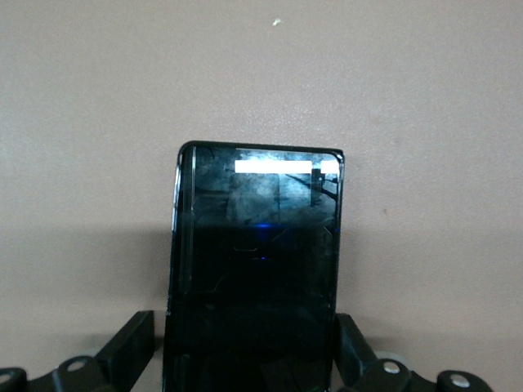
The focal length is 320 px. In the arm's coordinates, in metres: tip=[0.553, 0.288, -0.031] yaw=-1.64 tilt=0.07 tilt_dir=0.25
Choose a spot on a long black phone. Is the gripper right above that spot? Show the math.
Long black phone: at (257, 269)
Where the gripper would land: (244, 319)
Gap right in the image: about 0.010 m
Gap up in the image: about 0.035 m
Image right, in the arm's axes = (cos(yaw), sin(yaw)) = (cos(-1.64), sin(-1.64)) = (-0.069, -0.998)
Image up, in the arm's axes = (-sin(yaw), cos(yaw)) = (0.998, -0.069)
Move = gap right * image right + gap up * image up = 0.010 * (-0.069, -0.998) + 0.035 * (0.998, -0.069) = (0.034, -0.012) m
Goal = tip + move = (0.553, 0.288) + (0.034, -0.012) = (0.587, 0.276) m
Length of the move = sqrt(0.034^2 + (-0.012)^2) = 0.036 m
Lined up (within 0.02 m)? 0.036 >= 0.02, so no
